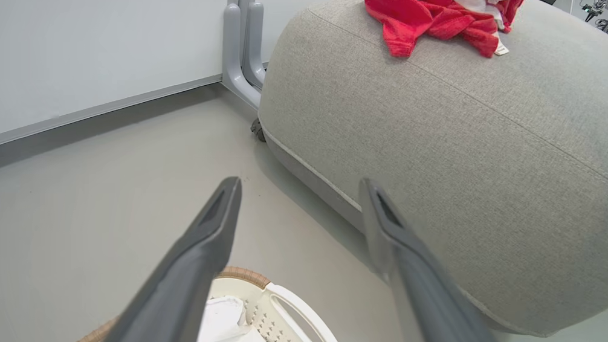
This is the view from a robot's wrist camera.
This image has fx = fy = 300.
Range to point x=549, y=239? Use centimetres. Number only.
30.8
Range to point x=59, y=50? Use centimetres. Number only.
43.3
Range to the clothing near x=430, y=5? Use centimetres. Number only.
35.0
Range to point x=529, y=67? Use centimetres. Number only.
35.6
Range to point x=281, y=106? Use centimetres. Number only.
48.1
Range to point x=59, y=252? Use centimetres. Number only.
41.0
